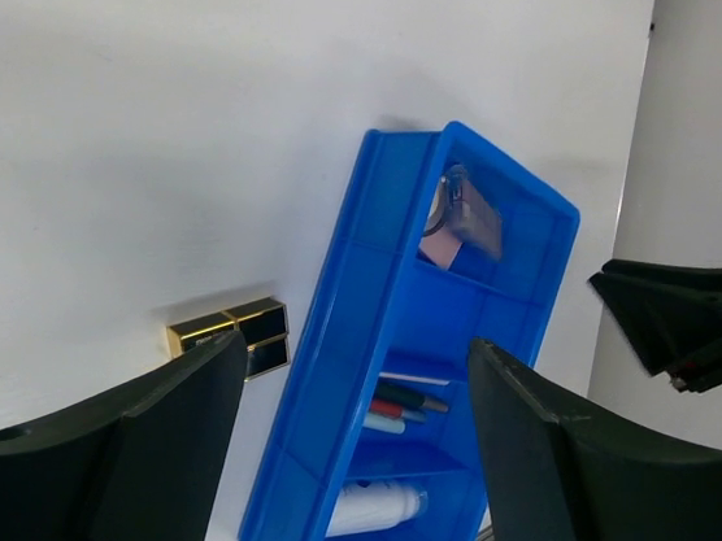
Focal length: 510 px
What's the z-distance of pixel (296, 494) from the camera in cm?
It's 34.5 cm away.

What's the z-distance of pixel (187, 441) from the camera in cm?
It's 10.3 cm away.

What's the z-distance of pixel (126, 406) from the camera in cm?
It's 8.9 cm away.

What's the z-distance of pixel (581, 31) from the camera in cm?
It's 54.0 cm away.

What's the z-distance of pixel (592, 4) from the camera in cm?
It's 54.4 cm away.

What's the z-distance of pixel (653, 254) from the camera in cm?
It's 72.0 cm away.

